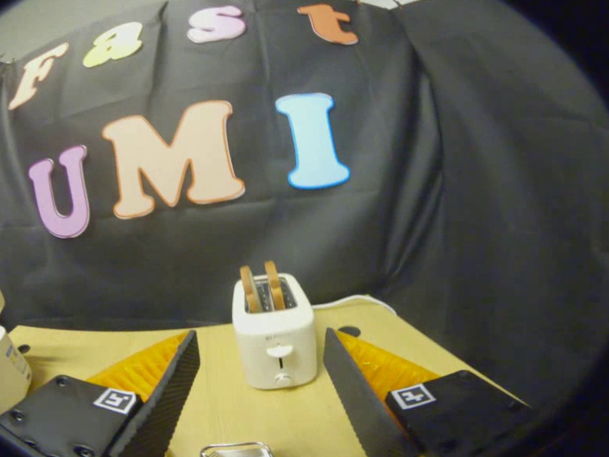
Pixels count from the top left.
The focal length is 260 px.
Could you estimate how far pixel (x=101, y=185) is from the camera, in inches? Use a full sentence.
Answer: In camera coordinates, pixel (x=101, y=185) has a depth of 20.5 inches.
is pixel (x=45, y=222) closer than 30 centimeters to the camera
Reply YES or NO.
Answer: NO
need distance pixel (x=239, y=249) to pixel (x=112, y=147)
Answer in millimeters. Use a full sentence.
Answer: The distance separating pixel (x=239, y=249) and pixel (x=112, y=147) is roughly 494 millimeters.
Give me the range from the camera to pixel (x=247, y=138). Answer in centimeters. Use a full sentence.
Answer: Looking through the camera, pixel (x=247, y=138) is about 63.5 centimeters away.
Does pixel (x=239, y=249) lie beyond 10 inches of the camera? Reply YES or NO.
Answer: YES
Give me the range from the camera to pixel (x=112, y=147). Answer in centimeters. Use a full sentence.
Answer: Seen from the camera, pixel (x=112, y=147) lies at a depth of 51.6 centimeters.
